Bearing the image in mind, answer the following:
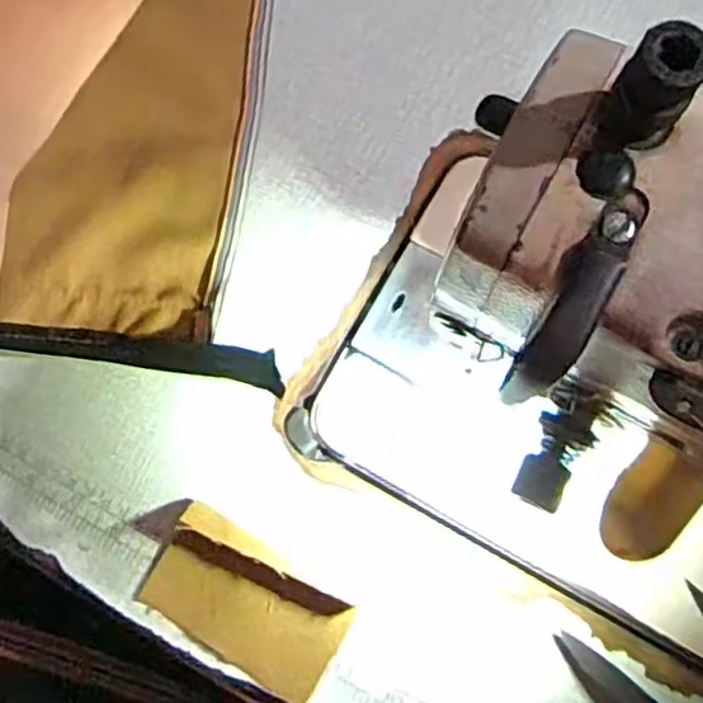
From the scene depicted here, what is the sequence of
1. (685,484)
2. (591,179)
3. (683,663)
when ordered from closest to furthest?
(591,179), (685,484), (683,663)

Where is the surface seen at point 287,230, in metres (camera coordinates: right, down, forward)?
(-0.034, -0.064, 0.411)

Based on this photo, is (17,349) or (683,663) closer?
(683,663)

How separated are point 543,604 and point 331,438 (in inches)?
5.06

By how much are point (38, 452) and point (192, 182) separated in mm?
160

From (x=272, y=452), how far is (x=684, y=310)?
0.25 meters

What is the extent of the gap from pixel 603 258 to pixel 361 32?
30.3cm

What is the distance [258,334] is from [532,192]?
0.769 feet

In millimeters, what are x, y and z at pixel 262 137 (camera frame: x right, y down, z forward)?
(-48, -114, 419)

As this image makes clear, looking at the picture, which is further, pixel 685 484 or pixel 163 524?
pixel 163 524

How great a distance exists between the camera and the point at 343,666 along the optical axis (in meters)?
0.37

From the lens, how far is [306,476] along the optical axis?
0.39m

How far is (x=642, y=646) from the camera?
0.36m

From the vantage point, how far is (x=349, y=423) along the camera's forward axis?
1.296ft

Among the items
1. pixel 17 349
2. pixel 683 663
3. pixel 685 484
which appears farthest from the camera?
pixel 17 349

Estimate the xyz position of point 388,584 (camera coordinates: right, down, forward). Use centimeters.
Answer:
(1.8, 11.3, 37.8)

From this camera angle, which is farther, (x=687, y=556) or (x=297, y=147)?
(x=297, y=147)

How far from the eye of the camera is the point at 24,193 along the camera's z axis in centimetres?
39.9

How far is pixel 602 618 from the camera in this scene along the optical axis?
1.210ft

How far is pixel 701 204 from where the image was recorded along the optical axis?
7.06 inches

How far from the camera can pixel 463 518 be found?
0.38m

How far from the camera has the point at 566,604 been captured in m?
0.37
